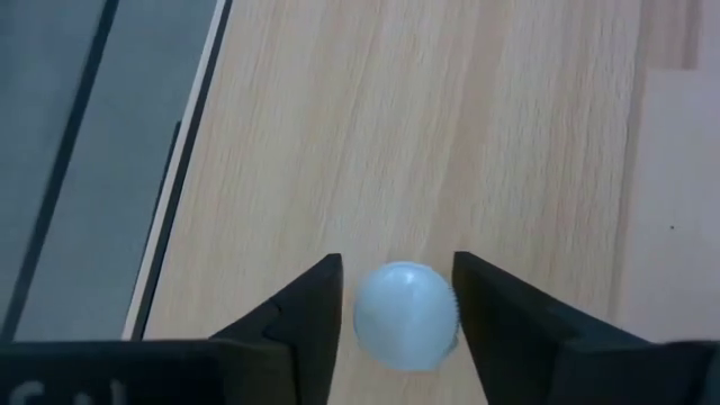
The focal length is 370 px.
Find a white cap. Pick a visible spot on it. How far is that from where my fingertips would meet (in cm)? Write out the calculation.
Where the fingertips would meet: pixel (397, 269), depth ≈ 11.0 cm
White cap: pixel (406, 317), depth ≈ 8.9 cm
Forward = object depth − fingertip depth = 8.9 − 11.0 = -2.1 cm
Right of the fingertips ≈ 0.1 cm
Down from the fingertips ≈ 0.8 cm
Straight-line distance = √(forward² + right² + down²) = √((-2.1)² + 0.1² + 0.8²) = 2.2 cm
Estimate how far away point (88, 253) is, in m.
1.339
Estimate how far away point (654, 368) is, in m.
0.040
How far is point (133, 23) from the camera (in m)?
1.469
